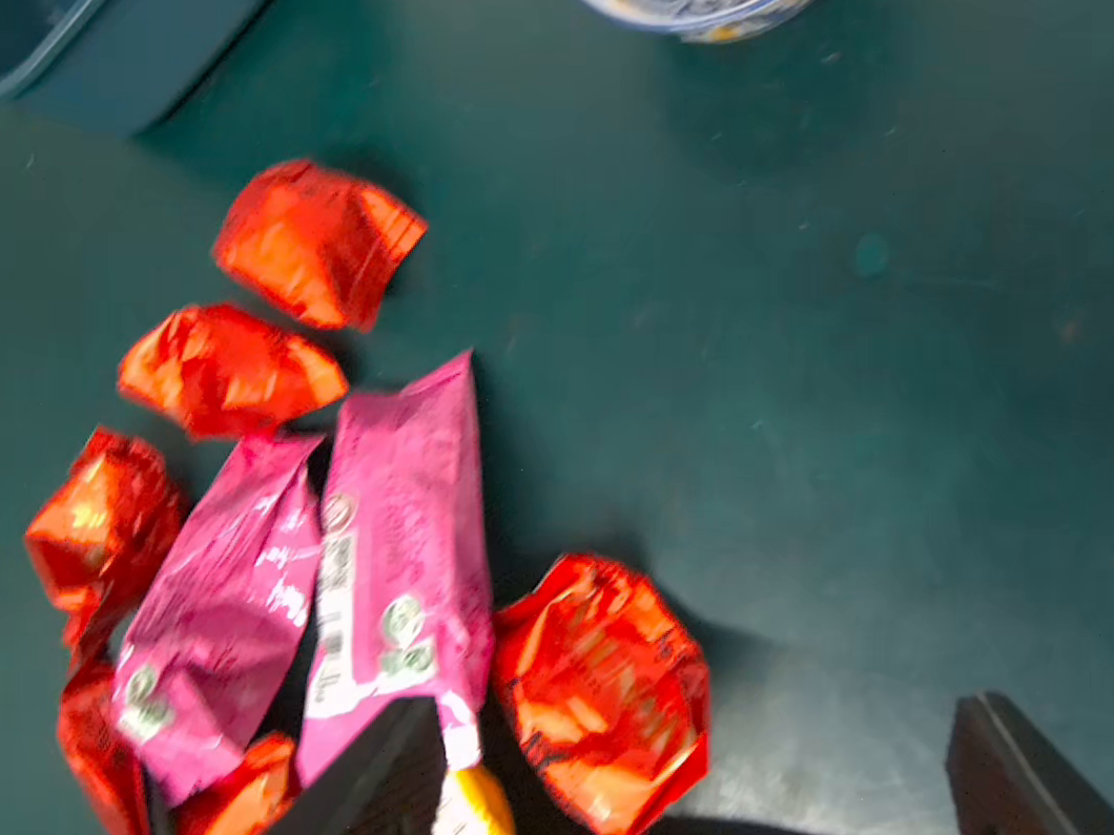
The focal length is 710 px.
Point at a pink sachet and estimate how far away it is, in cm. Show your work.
Position in the image: (405, 588)
Opposite edges: (323, 562), (488, 580)
Span in pixels = sqrt((488 - 323)^2 + (580 - 562)^2) = 166 px
Real span ≈ 5.9 cm
Depth = focal length * real span / span in pixels = 710 * 5.9 / 166 = 25.2 cm
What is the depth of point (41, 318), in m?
0.370
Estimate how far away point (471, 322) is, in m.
0.294
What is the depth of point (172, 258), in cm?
35.1
